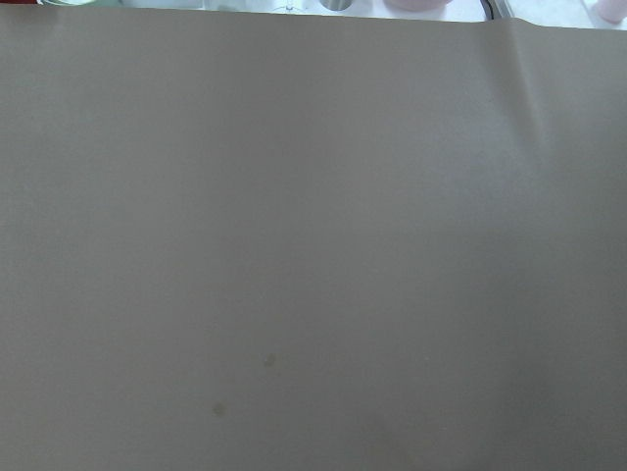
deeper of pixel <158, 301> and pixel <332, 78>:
pixel <332, 78>
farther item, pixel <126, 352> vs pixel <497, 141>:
pixel <497, 141>
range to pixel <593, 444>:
457 mm
